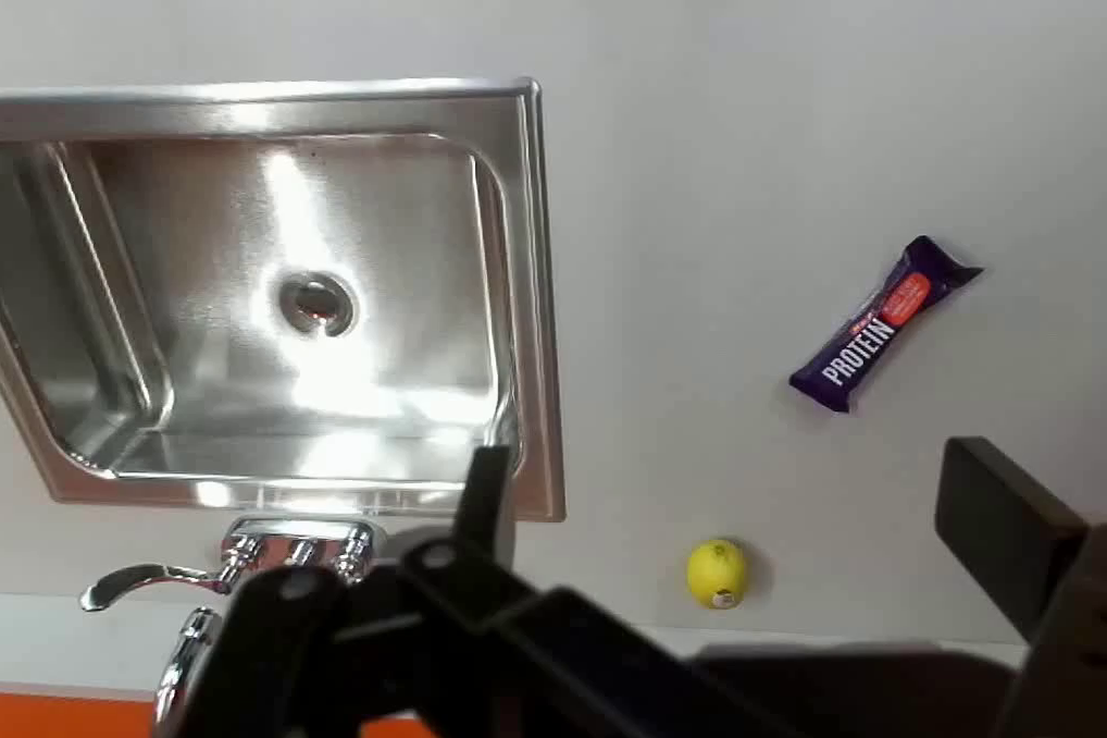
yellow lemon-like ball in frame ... YES
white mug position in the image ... Not visible
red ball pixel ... Can't see any red ball
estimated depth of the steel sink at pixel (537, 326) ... 0.597 meters
